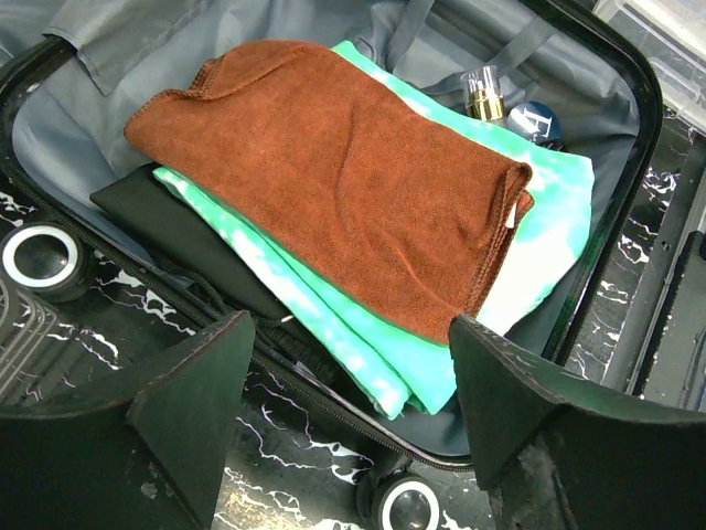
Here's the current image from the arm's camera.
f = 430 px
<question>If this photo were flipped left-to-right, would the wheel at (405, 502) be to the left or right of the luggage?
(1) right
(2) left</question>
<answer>2</answer>
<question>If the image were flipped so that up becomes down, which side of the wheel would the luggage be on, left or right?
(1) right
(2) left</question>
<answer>2</answer>
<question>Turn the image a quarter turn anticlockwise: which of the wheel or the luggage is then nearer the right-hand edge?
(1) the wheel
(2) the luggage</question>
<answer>1</answer>
